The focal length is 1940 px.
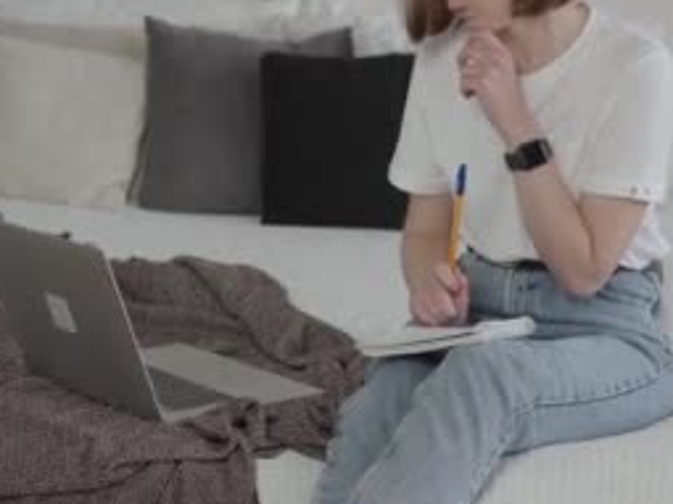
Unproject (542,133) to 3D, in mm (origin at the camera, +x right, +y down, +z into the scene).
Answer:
(252, -145, 2368)

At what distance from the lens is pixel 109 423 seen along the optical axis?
237 centimetres

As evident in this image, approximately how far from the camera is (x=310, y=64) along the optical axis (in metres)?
3.63

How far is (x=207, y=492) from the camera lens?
2.27 meters

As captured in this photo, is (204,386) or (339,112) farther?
(339,112)

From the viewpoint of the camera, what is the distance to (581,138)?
2.38 metres

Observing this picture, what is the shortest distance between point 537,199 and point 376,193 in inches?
51.5

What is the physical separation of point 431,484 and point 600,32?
2.20 feet

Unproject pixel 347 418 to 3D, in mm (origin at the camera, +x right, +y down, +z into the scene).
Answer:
(13, 202, 2351)

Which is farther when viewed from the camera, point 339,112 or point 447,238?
point 339,112

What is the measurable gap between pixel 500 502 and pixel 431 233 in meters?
0.49

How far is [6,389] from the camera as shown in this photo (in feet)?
8.24

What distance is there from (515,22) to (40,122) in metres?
1.58

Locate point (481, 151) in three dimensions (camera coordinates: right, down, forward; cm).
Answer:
(18, -13, 247)

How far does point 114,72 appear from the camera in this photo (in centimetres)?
384

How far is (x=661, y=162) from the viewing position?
2336mm

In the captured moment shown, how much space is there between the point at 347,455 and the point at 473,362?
0.19 metres

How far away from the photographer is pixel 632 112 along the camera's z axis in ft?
7.66

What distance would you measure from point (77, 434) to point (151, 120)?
153 cm

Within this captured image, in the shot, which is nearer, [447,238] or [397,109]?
[447,238]

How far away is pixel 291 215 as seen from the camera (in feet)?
11.9
